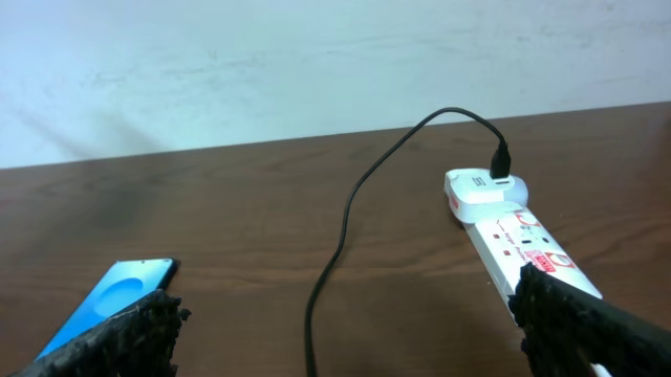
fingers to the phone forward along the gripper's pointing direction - 19.9 centimetres
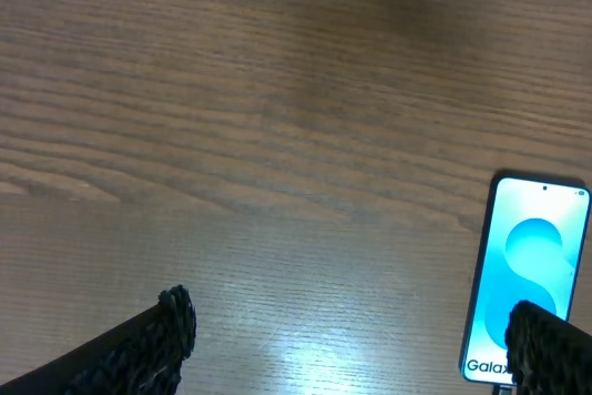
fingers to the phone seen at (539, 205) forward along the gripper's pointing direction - 16.0 centimetres
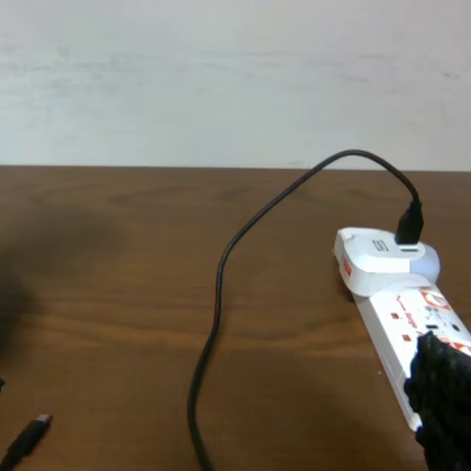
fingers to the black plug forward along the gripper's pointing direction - 22.0 centimetres
